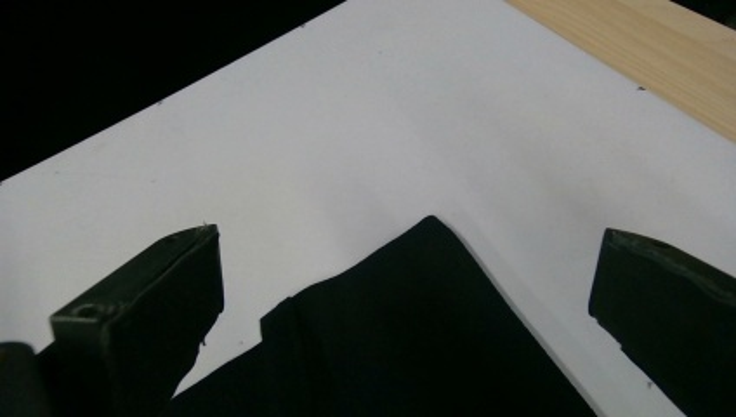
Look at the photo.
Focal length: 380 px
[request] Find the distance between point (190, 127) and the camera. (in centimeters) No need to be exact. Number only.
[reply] 27
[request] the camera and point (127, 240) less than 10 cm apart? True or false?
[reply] False.
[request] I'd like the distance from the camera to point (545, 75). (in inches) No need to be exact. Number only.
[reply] 9
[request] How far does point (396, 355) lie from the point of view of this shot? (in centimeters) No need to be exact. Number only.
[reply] 16
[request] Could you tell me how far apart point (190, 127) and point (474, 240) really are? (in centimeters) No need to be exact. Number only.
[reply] 21
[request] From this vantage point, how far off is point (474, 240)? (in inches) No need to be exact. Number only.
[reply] 7
